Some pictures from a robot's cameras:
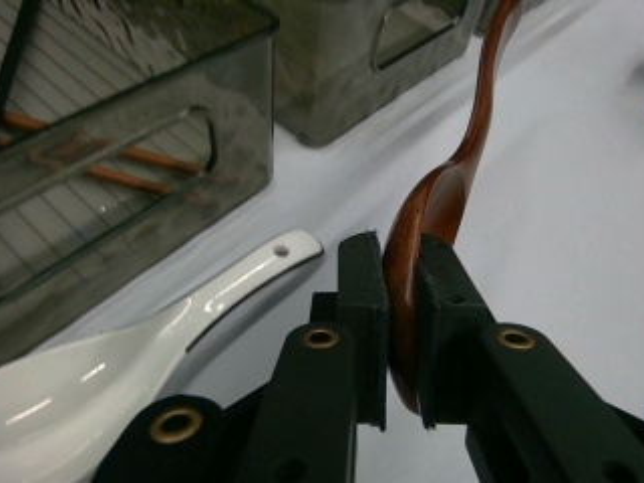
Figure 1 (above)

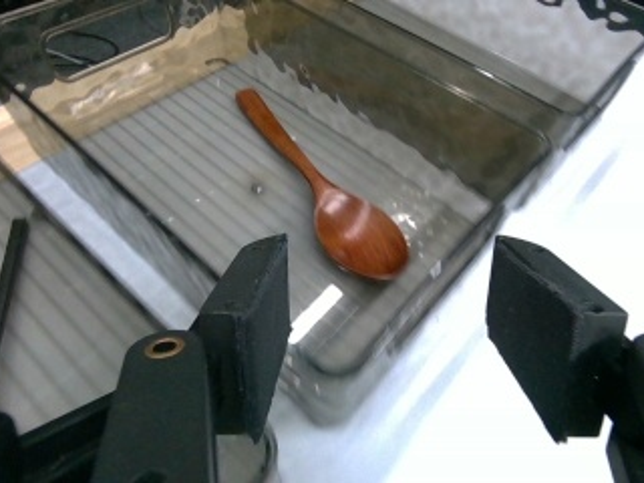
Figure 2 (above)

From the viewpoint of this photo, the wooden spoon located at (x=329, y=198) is twenty-six centimetres away.
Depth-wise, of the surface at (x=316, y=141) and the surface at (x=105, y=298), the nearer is the surface at (x=105, y=298).
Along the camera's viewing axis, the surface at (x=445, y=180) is twenty-seven centimetres out.
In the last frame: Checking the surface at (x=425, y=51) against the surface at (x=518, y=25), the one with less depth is the surface at (x=425, y=51).
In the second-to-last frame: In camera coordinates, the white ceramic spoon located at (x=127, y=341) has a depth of fifteen centimetres.
